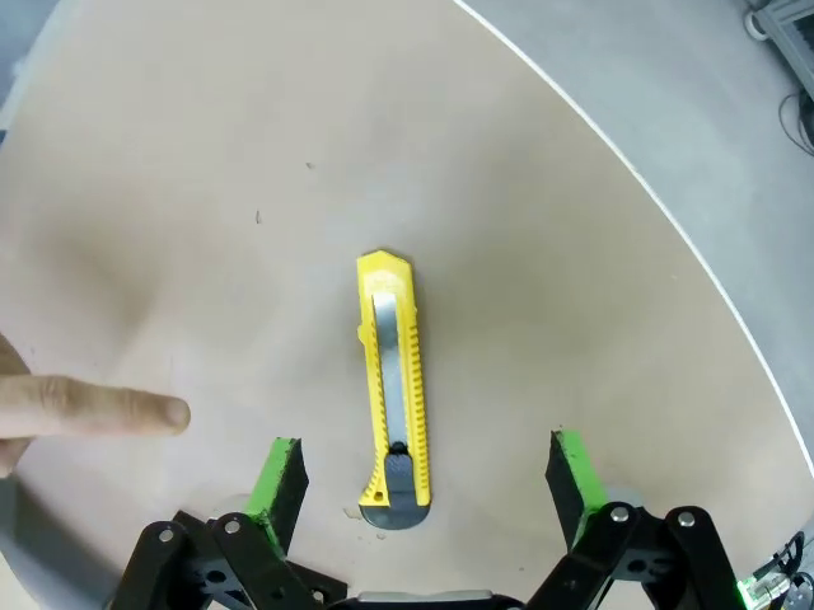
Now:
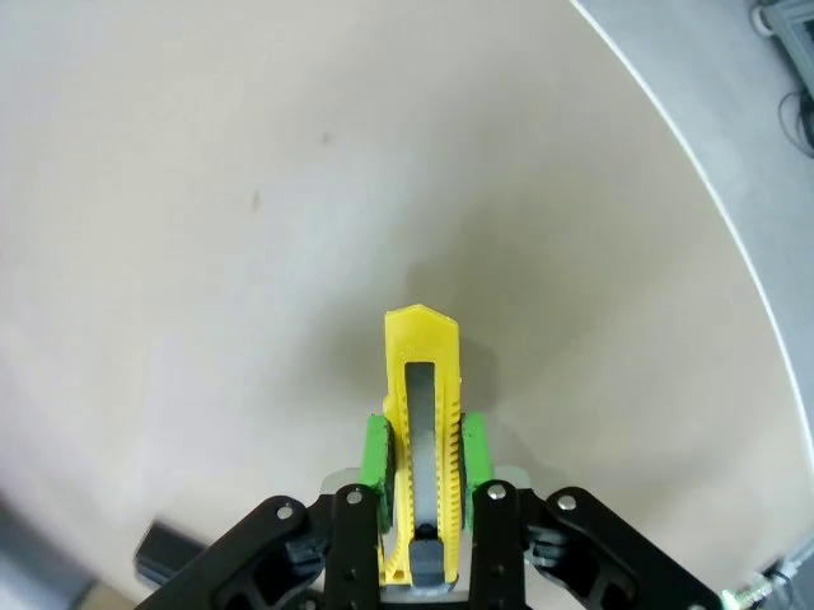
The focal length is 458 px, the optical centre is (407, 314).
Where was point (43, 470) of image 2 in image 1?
[79, 473]
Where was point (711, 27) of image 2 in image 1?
[704, 37]
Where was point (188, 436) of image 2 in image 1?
[208, 432]
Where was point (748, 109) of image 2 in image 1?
[747, 115]
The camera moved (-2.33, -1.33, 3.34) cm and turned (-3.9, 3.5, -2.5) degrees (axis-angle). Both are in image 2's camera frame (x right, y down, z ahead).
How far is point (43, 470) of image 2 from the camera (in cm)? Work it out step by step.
Same point in image 1: (79, 473)
Lens distortion: too large to triangulate
Depth by eye ≈ 21.5 cm
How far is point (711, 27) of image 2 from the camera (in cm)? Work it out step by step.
Same point in image 1: (704, 37)
Lens distortion: too large to triangulate
Depth by eye ≈ 77.5 cm
